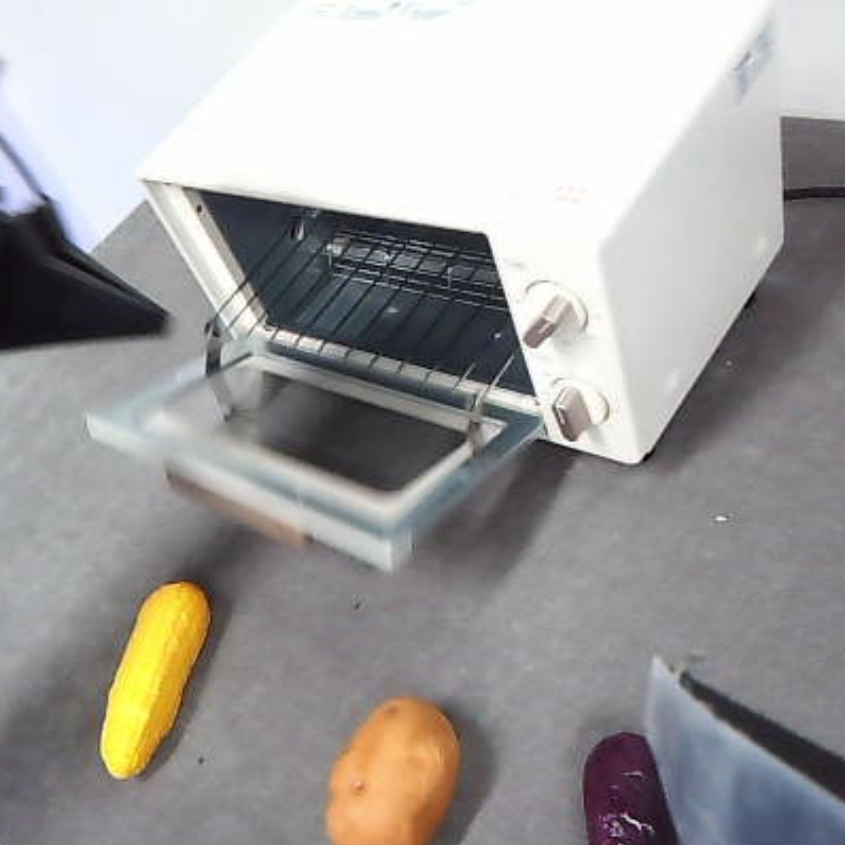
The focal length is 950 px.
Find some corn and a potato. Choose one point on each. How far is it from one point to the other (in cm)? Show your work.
Corn: pixel (168, 637), depth ≈ 62.7 cm
Potato: pixel (393, 775), depth ≈ 49.3 cm
Offset across the image ≈ 14.9 cm
Depth offset = 62.7 − 49.3 = 13.4 cm
Total distance = √(offset across the image² + depth offset²) = √(14.9² + 13.4²) = 20.0 cm
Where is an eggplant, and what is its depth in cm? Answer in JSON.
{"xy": [629, 826], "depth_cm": 45.4}
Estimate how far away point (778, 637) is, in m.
0.519
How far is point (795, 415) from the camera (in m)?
0.596
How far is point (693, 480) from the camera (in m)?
0.595
